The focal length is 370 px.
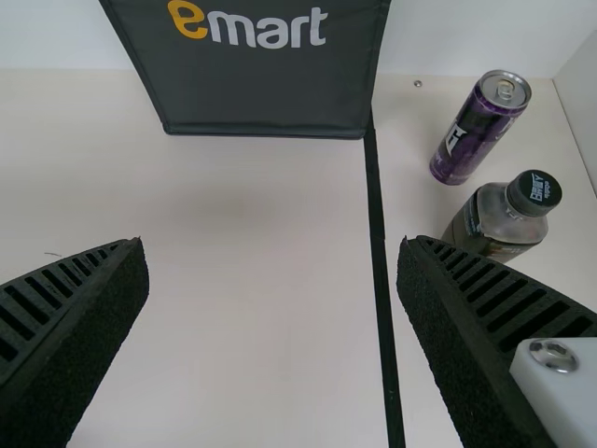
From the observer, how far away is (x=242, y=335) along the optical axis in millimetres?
415

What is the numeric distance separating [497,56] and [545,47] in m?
0.066

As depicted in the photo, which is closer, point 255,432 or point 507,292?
point 507,292

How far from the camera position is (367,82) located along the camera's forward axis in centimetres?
44.2

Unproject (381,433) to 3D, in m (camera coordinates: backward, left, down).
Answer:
(-0.377, -0.086, 0.218)

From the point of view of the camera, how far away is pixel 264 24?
337mm

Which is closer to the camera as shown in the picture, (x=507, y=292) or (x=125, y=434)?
(x=507, y=292)

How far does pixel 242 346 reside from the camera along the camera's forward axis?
1.345 feet

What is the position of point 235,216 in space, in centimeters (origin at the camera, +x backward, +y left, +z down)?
(-47.9, 8.3, -1.0)

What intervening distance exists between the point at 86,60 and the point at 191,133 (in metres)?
0.225

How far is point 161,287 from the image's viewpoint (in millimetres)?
437

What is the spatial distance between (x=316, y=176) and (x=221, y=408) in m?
0.306

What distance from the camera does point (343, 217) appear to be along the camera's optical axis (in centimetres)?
48.2

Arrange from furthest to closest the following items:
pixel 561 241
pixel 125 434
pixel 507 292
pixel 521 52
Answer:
pixel 521 52, pixel 561 241, pixel 125 434, pixel 507 292

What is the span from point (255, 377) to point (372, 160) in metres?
0.324

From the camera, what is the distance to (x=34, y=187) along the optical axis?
49.3 cm

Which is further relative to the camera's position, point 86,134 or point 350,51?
point 86,134

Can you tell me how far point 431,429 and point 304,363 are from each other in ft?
0.485

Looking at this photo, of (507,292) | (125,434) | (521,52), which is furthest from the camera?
(521,52)

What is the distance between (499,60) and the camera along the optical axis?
571 mm

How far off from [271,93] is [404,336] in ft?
1.067

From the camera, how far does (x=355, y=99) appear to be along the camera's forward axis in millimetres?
464

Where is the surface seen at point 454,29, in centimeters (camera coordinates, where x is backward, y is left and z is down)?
(-52.5, -22.5, -28.1)
